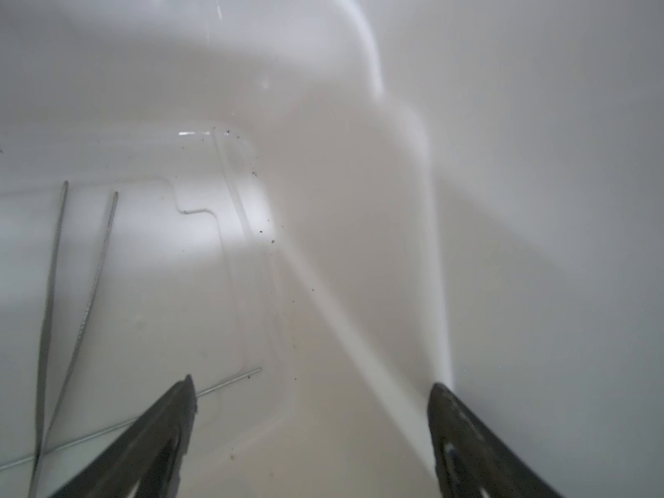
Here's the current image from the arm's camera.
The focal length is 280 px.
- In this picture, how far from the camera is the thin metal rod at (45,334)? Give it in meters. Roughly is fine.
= 0.13
